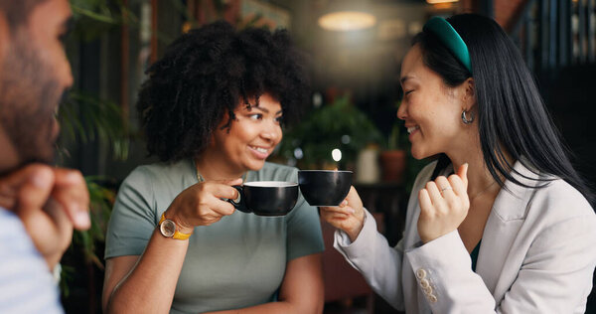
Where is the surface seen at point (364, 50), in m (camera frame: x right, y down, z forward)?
(1.24, -2.01, 8.38)

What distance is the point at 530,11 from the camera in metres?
5.32

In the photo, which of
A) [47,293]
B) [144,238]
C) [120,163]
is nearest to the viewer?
[47,293]

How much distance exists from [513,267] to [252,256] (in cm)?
64

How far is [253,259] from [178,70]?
0.58 metres

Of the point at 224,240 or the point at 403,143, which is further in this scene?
the point at 403,143

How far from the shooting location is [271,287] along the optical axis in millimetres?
1216

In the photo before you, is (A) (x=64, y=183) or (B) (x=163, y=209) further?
(B) (x=163, y=209)

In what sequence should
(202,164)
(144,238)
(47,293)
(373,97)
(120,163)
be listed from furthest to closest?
(373,97), (120,163), (202,164), (144,238), (47,293)

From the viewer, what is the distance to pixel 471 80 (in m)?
1.05

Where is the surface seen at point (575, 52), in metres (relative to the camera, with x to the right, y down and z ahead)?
(4.18, -1.58, 6.71)

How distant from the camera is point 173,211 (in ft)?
2.96

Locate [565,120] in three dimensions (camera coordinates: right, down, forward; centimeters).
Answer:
(217, -29, 361)

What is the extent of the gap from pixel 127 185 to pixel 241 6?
16.1ft

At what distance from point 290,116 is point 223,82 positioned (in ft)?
1.09

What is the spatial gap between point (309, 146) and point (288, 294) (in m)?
2.51

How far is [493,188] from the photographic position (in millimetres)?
1134

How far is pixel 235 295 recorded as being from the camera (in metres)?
1.18

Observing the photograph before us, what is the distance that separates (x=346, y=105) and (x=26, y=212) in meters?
3.69

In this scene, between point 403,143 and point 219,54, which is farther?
point 403,143

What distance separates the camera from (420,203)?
34.5 inches

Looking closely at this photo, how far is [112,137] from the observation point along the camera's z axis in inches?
80.7

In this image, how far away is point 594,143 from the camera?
321cm
